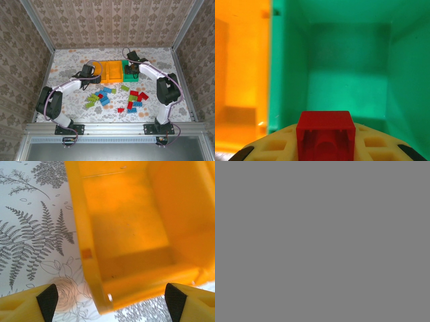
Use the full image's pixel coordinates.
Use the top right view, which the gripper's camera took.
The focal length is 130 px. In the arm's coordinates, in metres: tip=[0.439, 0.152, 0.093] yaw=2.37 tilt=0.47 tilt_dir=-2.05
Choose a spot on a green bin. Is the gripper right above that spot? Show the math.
Green bin: at (349, 67)
Spot straight below the gripper: (325, 130)
Gap right in the picture ≈ 0.022 m
Gap up in the picture ≈ 0.053 m
Picture right, in the arm's axes = (cos(yaw), sin(yaw)) = (cos(2.37), sin(2.37)) = (-0.717, 0.697)
Picture up, in the arm's axes = (-sin(yaw), cos(yaw)) = (-0.697, -0.717)
Move = gap right × picture right + gap up × picture up = 0.022 × (-0.717, 0.697) + 0.053 × (-0.697, -0.717) = (-0.053, -0.023) m
New position = tip + move = (0.439, 0.152) + (-0.053, -0.023) = (0.386, 0.129) m
Length of the move = √((-0.053)² + (-0.023)²) = 0.058 m
Lined up (within 0.02 m)? 0.058 ≥ 0.02, so no
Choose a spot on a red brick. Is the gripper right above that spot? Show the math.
Red brick: at (325, 135)
Spot straight below the gripper: (325, 130)
Gap right in the picture ≈ 0.004 m
Gap up in the picture ≈ 0.005 m (as if seen from straight overhead; perspective puts the point's pixel below the landing spot)
Picture right, in the arm's axes = (cos(yaw), sin(yaw)) = (cos(2.37), sin(2.37)) = (-0.717, 0.697)
Picture up, in the arm's axes = (-sin(yaw), cos(yaw)) = (-0.697, -0.717)
Move = gap right × picture right + gap up × picture up = 0.004 × (-0.717, 0.697) + 0.005 × (-0.697, -0.717) = (-0.006, -0.001) m
New position = tip + move = (0.439, 0.152) + (-0.006, -0.001) = (0.433, 0.151) m
Length of the move = √((-0.006)² + (-0.001)²) = 0.006 m
Lined up (within 0.02 m)? 0.006 < 0.02, so yes
